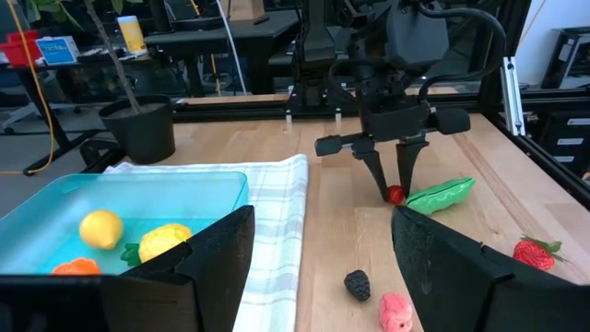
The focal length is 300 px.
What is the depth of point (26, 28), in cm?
188.9
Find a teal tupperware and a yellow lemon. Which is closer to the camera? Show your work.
Teal tupperware: pixel (154, 199), depth ≈ 38.8 cm
Yellow lemon: pixel (101, 225), depth ≈ 33.8 cm
Depths: 33.8 < 38.8
Closer: yellow lemon
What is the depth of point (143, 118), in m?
0.492
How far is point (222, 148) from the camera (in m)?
0.570
